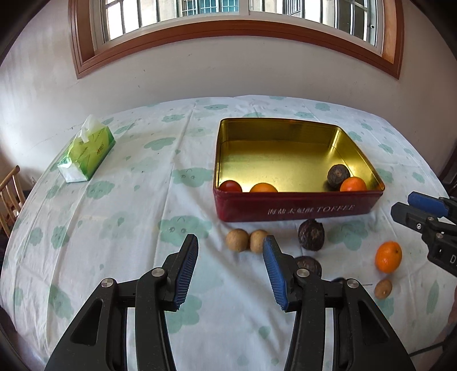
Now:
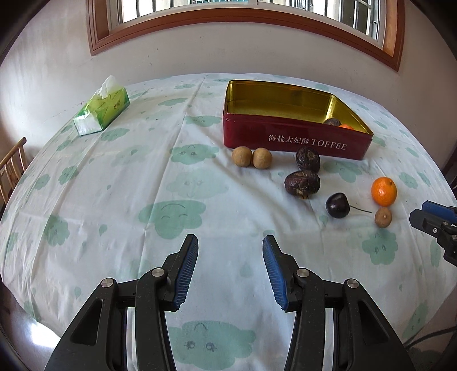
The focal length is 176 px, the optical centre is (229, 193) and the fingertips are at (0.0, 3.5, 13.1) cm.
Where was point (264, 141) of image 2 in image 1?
[262, 214]
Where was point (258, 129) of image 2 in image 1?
[256, 205]
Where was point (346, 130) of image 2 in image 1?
[355, 192]
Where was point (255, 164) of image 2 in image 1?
[252, 250]
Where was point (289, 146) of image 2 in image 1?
[291, 216]
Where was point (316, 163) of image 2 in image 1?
[320, 241]
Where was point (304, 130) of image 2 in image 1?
[308, 201]
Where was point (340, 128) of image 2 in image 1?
[348, 191]
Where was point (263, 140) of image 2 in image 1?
[262, 213]
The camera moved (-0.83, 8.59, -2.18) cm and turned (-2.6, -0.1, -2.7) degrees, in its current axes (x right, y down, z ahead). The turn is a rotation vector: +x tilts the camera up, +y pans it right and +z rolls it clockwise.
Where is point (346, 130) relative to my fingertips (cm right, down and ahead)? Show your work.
In image 1: (355, 192)
Lens distortion: too large to triangulate
Depth ≈ 19.1 cm
Right of the camera ≈ 16.0 cm
Down from the camera ≈ -8.6 cm
From the fingertips = (right, down, depth) - fingertips = (16.0, -8.6, 19.1) - (0.0, 3.5, 13.1) = (16.0, -12.1, 6.0) cm
Between the fingers? no
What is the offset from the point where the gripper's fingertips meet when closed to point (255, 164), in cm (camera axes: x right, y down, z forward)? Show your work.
In image 1: (252, 250)
Lens distortion: small
With the camera's turn undone = (252, 250) rotated by (2.6, 0.1, 2.7) degrees = (250, 242)
Parallax in y = 242 - 164 = 78 px
Pixels from centre = 242 - 193 = 49 px
Depth = (focal length × move down - pixels from centre × move ahead) / parallax = (176 × 8.59 - 49 × (-2.18)) / 78 = (1511.84 - (-106.82)) / 78 = 1618.66 / 78 = 20.8 cm
Right of the camera = (x - centre x) × depth / focal length = (255 - 229) × 20.8 / 176 = 3.1 cm
Down from the camera = (y - centre y) × depth / focal length = (164 - 193) × 20.8 / 176 = -3.4 cm
From the fingertips = (right, down, depth) - fingertips = (3.1, -3.4, 20.8) - (0.0, 3.5, 13.1) = (3.1, -6.9, 7.7) cm
Between the fingers? no
